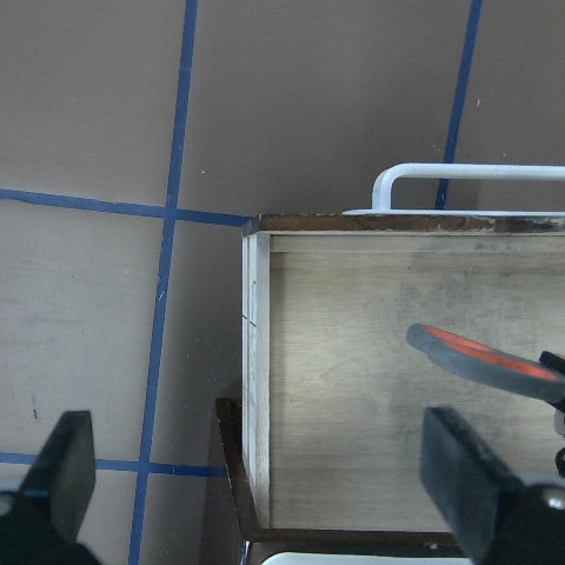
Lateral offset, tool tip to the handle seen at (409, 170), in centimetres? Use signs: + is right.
10.4

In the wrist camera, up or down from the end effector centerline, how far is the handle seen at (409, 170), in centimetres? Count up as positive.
6.8

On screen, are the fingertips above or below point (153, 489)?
above

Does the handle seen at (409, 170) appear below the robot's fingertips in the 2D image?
no

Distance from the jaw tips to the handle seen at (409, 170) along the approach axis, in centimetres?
20.6

